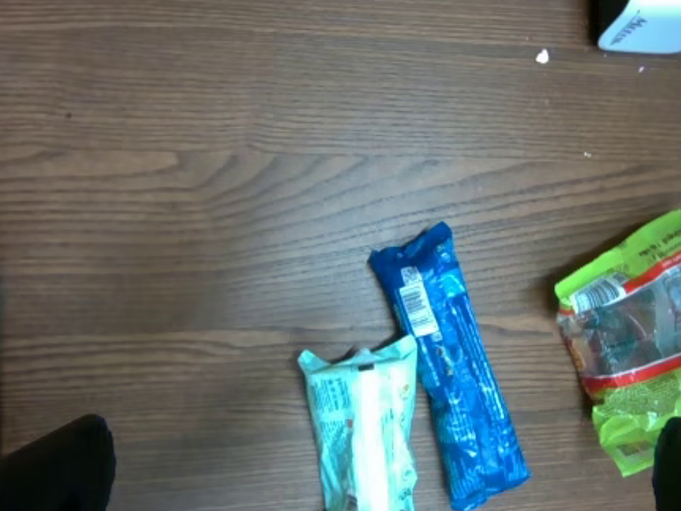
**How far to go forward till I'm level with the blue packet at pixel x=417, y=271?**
24.4 cm forward.

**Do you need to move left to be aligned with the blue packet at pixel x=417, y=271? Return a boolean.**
false

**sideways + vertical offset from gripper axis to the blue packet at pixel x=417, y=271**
2.9 cm right, 8.7 cm down.

